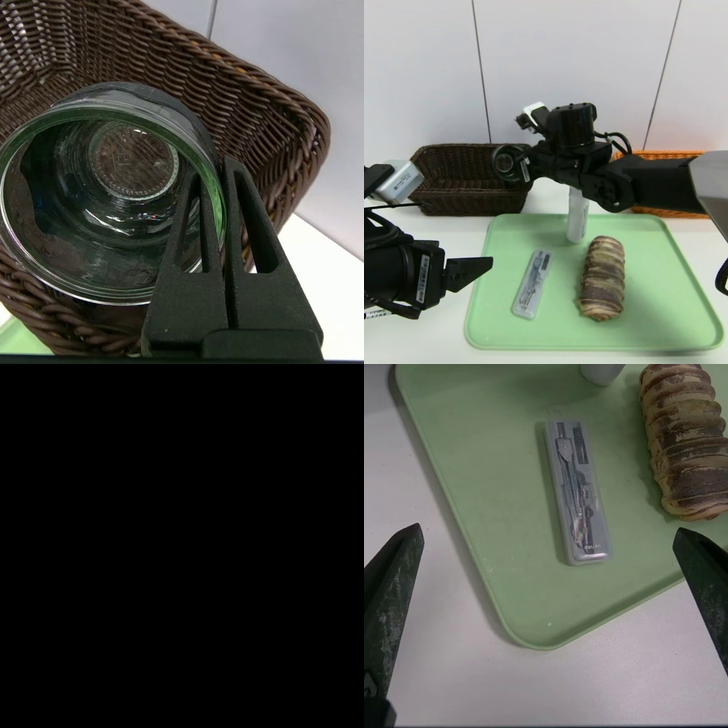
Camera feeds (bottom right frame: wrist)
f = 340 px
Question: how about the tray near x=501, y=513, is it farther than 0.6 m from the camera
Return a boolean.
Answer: false

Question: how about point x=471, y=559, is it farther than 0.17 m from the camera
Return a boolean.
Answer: true

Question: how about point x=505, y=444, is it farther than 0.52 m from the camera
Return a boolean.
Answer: false

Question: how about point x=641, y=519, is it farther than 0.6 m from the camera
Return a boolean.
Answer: false

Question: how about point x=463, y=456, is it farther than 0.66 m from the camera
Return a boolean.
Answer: false

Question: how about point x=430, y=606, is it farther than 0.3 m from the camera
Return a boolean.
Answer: false

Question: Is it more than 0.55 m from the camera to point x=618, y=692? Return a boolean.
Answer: false

